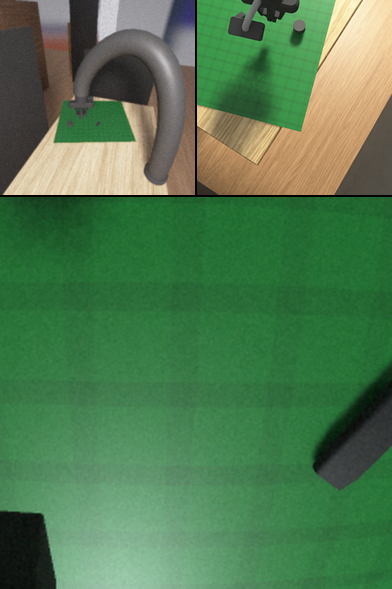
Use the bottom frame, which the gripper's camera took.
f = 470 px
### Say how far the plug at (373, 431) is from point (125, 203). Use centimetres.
~8.9 cm.

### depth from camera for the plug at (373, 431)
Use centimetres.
~12.6 cm.

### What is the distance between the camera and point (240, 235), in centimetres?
~10.5 cm.

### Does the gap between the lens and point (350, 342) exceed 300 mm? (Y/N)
N.

